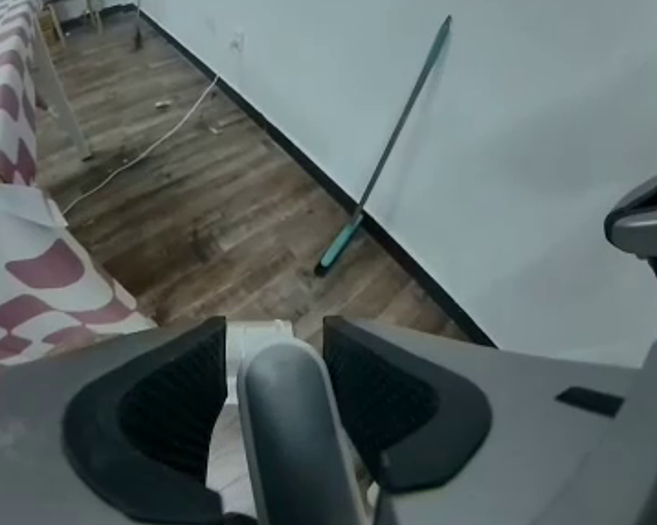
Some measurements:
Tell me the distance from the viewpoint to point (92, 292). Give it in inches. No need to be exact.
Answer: 11
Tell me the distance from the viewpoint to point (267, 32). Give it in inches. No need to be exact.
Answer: 31
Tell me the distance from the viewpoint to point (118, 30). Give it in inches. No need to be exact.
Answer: 52
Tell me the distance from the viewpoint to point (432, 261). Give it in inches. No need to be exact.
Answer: 38
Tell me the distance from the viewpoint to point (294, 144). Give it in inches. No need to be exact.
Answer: 44
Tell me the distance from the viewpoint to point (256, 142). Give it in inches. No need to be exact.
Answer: 46
